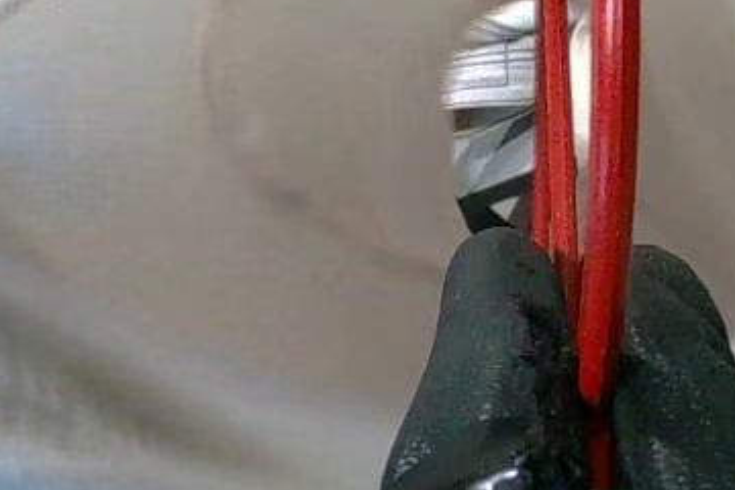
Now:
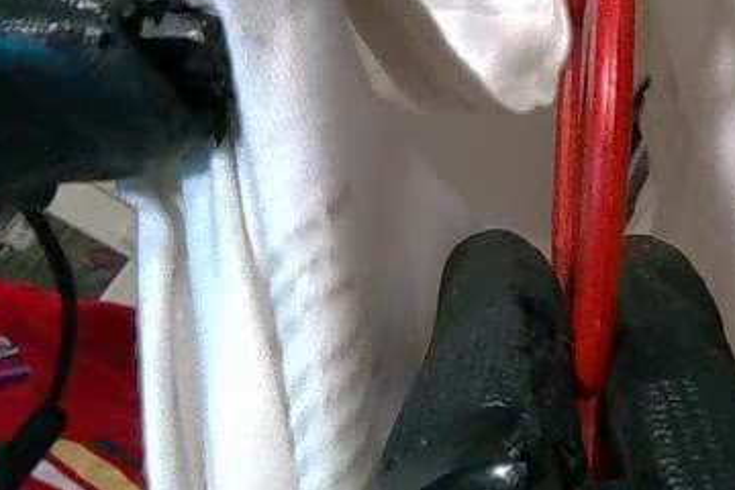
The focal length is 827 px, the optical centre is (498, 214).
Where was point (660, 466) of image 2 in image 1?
on the gripper
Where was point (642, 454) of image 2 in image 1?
on the gripper
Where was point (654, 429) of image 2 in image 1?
on the gripper
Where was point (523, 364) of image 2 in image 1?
on the gripper
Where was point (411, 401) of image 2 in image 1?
on the gripper
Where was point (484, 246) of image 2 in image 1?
on the gripper
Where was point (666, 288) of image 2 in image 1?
on the gripper
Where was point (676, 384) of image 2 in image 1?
on the gripper
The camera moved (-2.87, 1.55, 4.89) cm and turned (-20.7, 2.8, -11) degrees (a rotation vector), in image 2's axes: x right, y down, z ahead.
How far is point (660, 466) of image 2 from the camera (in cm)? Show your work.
Match in image 1: it moves with the camera, so can't triangulate
Depth ~ 6.0 cm
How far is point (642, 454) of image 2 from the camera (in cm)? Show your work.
Match in image 1: it moves with the camera, so can't triangulate
Depth ~ 6.1 cm
